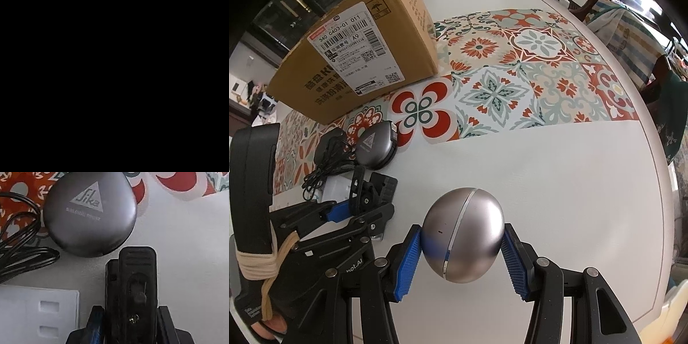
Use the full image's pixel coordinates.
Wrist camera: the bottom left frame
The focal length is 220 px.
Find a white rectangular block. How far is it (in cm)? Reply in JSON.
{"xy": [21, 325], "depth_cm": 10.8}
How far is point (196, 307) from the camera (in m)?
0.136
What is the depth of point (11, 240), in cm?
11.5
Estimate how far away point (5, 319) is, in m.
0.107
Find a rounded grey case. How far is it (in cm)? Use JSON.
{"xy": [90, 215], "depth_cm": 11.1}
